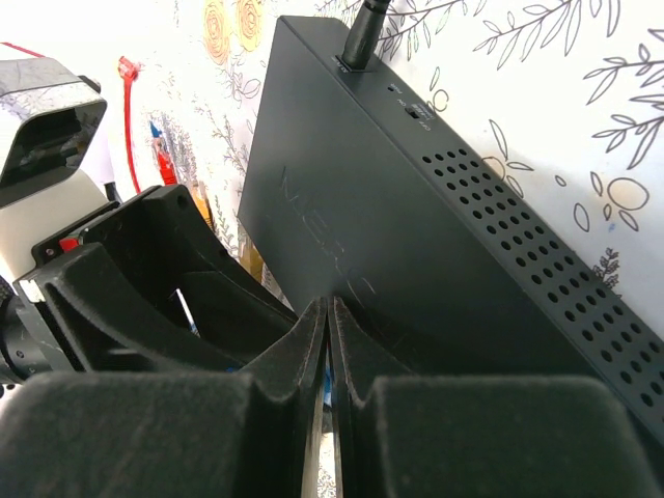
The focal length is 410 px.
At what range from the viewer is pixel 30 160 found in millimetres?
140

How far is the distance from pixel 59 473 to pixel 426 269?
93 millimetres

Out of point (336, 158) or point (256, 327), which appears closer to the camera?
point (336, 158)

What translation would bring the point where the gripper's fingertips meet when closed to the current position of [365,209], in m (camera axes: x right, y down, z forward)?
(0.011, -0.033, -0.026)

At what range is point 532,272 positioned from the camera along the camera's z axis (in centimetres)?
9.2

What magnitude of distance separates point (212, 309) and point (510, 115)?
0.511 feet

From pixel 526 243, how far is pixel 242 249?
0.210 meters

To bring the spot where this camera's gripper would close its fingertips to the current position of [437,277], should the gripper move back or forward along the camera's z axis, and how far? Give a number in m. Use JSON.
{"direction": "back", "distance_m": 0.042}

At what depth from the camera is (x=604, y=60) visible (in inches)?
3.38

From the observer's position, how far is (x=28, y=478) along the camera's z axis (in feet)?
0.096

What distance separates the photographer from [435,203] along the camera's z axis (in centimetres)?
10.2

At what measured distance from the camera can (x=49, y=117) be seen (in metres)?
0.131

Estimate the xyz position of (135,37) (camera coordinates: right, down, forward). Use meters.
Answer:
(-0.169, -0.185, 0.346)

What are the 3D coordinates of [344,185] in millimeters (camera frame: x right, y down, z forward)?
(4, -22, 128)

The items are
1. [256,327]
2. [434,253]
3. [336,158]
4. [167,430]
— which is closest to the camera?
[167,430]

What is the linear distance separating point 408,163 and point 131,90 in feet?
1.301

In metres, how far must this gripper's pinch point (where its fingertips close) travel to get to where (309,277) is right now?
0.018

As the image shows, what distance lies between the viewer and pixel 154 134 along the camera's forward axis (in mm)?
324

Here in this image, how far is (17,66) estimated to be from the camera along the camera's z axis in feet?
0.421

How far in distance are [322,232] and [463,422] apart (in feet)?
0.386

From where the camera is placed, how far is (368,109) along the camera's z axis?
0.113 meters

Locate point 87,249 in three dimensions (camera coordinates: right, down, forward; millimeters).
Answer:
(-85, -2, 141)

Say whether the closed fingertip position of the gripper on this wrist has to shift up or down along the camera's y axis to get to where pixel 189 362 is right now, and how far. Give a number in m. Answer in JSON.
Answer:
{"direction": "down", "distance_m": 0.021}

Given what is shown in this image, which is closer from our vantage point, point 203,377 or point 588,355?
point 203,377

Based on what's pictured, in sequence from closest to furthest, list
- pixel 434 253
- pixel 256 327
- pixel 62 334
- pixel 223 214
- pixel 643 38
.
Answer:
1. pixel 643 38
2. pixel 434 253
3. pixel 62 334
4. pixel 256 327
5. pixel 223 214

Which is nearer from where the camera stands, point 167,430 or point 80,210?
point 167,430

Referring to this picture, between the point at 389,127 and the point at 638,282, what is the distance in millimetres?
71
